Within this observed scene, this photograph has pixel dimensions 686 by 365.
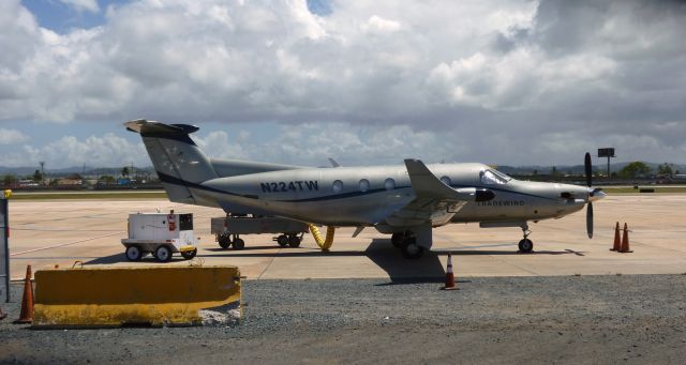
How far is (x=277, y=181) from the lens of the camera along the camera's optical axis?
74.2ft

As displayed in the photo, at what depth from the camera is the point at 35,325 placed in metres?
11.1

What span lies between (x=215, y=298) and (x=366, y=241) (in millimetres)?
15552

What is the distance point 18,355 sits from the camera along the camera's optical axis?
9344 millimetres

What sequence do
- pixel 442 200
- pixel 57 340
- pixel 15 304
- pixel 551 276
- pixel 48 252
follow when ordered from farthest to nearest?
pixel 48 252, pixel 442 200, pixel 551 276, pixel 15 304, pixel 57 340

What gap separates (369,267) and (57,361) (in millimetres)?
10906

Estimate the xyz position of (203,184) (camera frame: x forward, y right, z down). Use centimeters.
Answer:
(2270, -506, 8)

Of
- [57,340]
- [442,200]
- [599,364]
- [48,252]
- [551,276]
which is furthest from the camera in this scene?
[48,252]

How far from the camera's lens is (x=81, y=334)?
1072 cm

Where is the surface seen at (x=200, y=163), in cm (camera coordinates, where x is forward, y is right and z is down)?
(2275, -515, -70)

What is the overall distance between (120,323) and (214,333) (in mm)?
1835

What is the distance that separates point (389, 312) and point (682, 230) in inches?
894

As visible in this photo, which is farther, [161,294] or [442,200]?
[442,200]

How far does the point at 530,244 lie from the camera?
867 inches

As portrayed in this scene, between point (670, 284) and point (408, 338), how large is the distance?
329 inches

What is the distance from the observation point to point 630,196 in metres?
68.9

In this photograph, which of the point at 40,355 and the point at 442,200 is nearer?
the point at 40,355

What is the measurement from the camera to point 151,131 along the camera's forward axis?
2230 cm

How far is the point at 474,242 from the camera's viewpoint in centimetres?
2606

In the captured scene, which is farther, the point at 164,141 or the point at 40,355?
the point at 164,141

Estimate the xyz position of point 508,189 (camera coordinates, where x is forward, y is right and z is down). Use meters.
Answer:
(22.23, 5.87, 0.27)

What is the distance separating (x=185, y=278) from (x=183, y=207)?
47.2 m

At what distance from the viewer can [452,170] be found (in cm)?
2223
